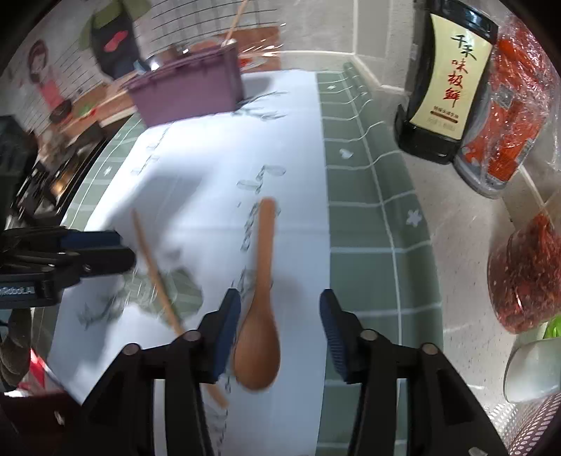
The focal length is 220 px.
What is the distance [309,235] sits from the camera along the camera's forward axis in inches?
6.59

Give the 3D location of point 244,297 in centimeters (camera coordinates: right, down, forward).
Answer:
(-2.5, 4.2, 14.9)

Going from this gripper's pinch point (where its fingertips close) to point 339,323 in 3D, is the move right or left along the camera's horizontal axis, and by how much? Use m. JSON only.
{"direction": "right", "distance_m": 0.025}

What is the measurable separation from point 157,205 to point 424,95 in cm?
30.2

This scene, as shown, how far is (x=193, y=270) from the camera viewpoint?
0.162 metres

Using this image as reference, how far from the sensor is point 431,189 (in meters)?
0.185

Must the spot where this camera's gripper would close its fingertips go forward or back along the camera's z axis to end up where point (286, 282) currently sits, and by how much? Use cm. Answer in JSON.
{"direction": "forward", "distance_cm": 2.2}

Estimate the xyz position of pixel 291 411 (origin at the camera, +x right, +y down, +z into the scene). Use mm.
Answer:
(8, 112, 107)

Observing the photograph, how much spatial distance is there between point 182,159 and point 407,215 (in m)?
0.251

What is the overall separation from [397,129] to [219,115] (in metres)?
0.251

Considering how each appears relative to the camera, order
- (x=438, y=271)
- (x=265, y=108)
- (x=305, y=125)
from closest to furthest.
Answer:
(x=438, y=271) → (x=305, y=125) → (x=265, y=108)

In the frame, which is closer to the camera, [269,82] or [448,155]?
[448,155]

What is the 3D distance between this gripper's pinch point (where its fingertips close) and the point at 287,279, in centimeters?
2.4

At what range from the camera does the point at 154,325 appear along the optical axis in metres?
0.141

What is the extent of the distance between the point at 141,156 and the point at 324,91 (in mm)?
309

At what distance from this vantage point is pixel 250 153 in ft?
0.737

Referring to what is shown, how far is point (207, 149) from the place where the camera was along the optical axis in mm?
237

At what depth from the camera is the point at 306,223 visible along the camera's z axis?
173 mm

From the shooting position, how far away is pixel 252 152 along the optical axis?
22.5 cm

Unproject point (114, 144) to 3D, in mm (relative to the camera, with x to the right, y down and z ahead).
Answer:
(-306, -174, 284)

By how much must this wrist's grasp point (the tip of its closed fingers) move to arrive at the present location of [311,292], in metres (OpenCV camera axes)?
(0.021, 0.001, 0.016)

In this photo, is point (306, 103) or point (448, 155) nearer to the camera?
point (448, 155)

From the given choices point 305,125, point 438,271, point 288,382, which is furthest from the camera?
point 305,125

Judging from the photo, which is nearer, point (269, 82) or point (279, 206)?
point (279, 206)

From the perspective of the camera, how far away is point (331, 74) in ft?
1.071

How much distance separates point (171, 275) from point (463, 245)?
267mm

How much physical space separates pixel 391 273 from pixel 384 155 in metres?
0.116
